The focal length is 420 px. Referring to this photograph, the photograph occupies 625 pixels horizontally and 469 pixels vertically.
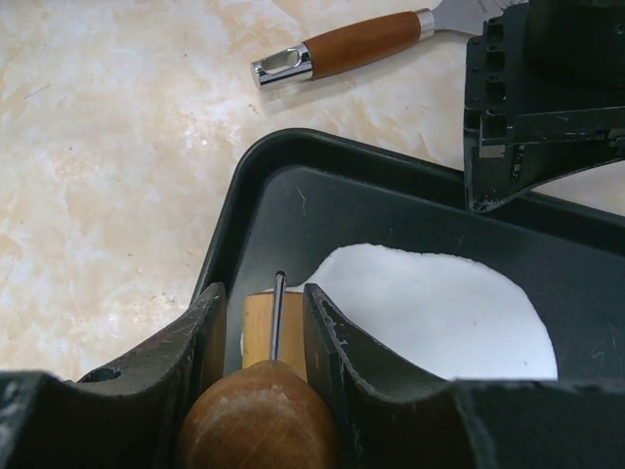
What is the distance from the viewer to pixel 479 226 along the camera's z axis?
0.897 feet

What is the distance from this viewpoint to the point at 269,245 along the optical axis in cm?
26.0

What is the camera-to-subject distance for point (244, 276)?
0.837 feet

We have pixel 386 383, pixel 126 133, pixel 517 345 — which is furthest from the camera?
pixel 126 133

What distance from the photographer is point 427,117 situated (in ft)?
0.938

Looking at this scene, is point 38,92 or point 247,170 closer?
point 247,170

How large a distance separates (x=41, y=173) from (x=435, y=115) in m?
0.261

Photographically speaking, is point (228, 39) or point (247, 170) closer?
point (247, 170)

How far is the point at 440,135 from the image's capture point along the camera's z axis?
284 millimetres

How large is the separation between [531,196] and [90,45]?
304 millimetres

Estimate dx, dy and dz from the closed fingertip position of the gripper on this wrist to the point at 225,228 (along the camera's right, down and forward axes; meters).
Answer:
(-0.034, -0.025, 0.092)

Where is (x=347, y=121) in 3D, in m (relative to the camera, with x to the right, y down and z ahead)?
(0.022, -0.074, 0.282)

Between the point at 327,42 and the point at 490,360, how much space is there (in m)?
0.212

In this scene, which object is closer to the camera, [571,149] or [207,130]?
[571,149]

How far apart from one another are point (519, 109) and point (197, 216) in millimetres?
182

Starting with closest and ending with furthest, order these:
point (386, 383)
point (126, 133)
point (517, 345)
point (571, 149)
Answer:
point (386, 383)
point (571, 149)
point (517, 345)
point (126, 133)

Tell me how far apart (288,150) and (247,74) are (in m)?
0.067

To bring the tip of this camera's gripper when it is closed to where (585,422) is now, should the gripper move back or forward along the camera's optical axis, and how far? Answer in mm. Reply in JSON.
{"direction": "back", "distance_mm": 114}

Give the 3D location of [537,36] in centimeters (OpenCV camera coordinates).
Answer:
(8.4, -7.4, 16.5)

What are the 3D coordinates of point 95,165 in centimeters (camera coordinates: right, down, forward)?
(-14.1, -4.5, 26.3)

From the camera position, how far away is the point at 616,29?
0.143m

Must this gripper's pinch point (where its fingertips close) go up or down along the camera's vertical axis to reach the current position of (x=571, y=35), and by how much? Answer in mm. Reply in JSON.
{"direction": "up", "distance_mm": 90}

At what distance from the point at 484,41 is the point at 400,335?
15.8cm

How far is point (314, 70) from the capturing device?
26.8 cm

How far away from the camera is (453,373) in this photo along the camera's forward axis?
24.5 cm

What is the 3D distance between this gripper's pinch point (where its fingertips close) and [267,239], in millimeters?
115

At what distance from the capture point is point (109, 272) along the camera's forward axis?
0.822 ft
